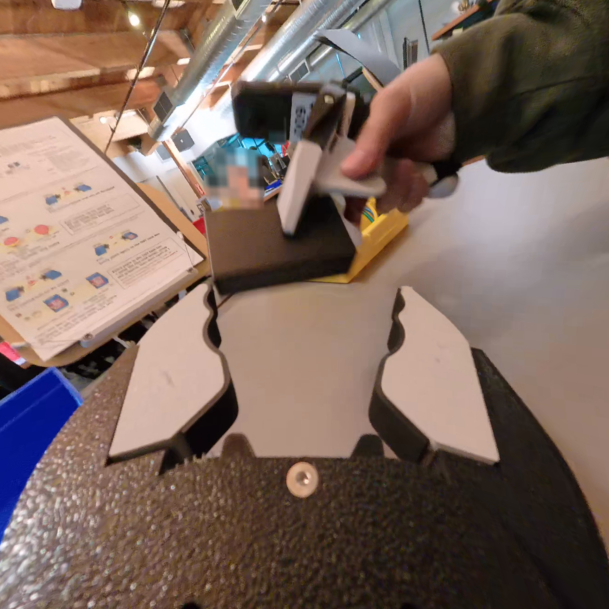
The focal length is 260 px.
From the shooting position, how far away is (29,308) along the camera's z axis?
0.391 meters

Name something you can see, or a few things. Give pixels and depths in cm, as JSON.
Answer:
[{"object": "pale tabletop", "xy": [494, 264], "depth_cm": 26.3}, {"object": "black rectangular plastic switch", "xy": [264, 250], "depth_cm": 14.1}]

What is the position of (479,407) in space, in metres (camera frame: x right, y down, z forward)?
(0.046, 0.027, 0.066)

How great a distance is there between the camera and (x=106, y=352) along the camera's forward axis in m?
1.789

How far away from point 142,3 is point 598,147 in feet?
17.796

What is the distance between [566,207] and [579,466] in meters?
0.295

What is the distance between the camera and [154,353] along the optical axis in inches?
3.24

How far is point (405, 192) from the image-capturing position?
0.185 metres

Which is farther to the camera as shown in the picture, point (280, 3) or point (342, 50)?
point (280, 3)

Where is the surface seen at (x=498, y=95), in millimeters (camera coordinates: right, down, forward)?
(127, -137, 167)

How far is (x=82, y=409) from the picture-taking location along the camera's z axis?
6.6cm

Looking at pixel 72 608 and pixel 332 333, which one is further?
pixel 332 333

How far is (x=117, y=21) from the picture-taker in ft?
11.349

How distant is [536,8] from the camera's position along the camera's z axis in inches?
6.08

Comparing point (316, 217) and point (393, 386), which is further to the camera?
point (316, 217)

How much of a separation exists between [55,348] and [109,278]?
131 millimetres

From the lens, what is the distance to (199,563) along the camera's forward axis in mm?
40

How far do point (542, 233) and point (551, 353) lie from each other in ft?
0.559
